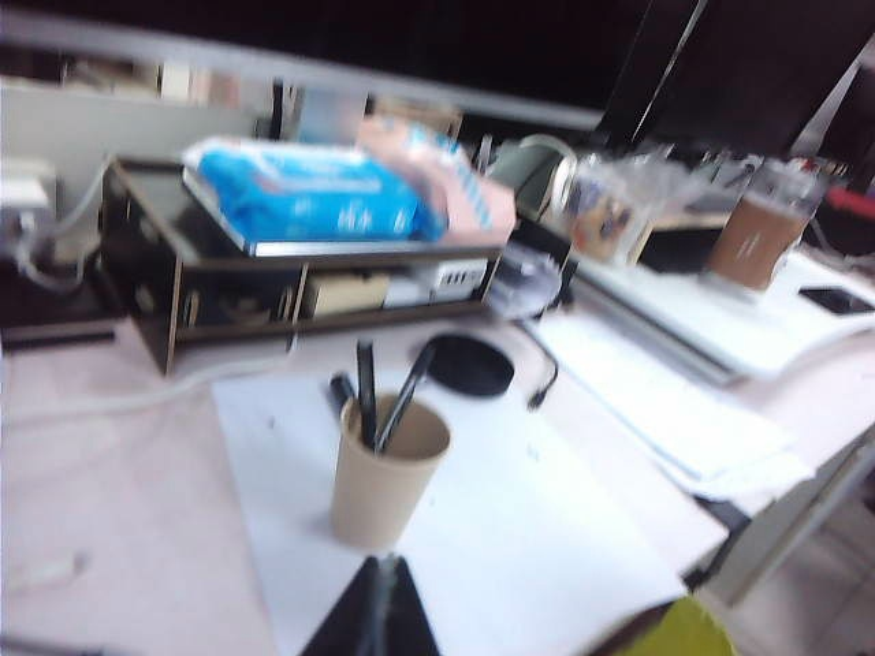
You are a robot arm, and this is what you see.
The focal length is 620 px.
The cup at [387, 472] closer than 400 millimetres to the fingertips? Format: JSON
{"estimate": true}
